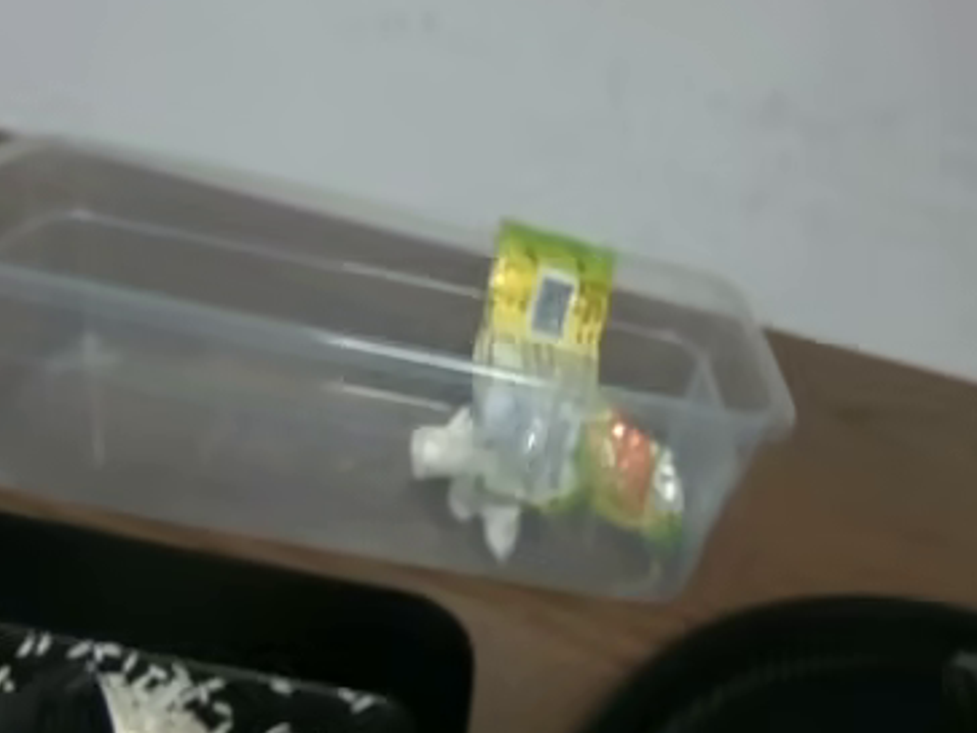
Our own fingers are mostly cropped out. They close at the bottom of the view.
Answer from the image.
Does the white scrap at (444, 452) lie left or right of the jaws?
Left
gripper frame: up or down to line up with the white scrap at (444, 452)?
Down
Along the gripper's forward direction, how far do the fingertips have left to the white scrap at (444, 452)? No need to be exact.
8 in
